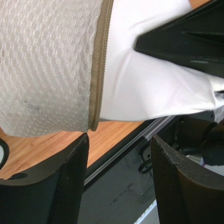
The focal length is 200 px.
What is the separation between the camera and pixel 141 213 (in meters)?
0.351

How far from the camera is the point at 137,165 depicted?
1.105 feet

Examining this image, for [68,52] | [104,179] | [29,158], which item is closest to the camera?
[68,52]

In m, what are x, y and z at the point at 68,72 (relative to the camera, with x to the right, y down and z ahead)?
(-0.024, -0.022, 0.114)

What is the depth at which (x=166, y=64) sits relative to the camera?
0.146 meters

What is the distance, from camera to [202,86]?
0.469 ft

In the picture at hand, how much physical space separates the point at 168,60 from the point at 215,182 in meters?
0.102

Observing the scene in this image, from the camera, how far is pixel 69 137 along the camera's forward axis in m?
0.273

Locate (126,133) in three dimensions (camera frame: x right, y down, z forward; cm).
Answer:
(2.3, 3.4, 32.2)

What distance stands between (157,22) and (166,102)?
0.064m

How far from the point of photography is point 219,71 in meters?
0.140

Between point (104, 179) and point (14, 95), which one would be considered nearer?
point (14, 95)

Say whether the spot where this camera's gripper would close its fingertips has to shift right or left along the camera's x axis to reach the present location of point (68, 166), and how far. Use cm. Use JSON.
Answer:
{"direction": "left", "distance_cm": 2.6}

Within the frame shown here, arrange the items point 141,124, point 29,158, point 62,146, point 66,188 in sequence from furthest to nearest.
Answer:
point 141,124 → point 62,146 → point 29,158 → point 66,188

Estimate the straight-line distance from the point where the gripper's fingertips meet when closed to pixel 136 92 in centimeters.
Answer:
3.7

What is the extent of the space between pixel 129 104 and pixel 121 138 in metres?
0.183

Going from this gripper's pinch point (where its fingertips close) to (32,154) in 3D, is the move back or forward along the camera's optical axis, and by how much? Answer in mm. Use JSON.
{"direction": "forward", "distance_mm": 101}

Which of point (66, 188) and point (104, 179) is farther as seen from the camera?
point (104, 179)

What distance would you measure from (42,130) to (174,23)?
125 millimetres

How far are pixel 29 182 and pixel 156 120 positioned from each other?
0.310m

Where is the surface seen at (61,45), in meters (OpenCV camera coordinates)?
(-0.027, -0.036, 0.111)

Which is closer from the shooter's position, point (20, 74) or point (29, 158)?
point (20, 74)

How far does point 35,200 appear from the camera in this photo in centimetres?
5.8

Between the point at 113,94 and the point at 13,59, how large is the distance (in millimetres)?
65

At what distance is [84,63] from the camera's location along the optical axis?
0.112 meters

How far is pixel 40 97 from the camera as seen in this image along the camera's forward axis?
123 mm

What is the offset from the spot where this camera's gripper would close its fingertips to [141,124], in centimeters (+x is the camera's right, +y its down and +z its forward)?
(4.3, 0.0, 18.7)
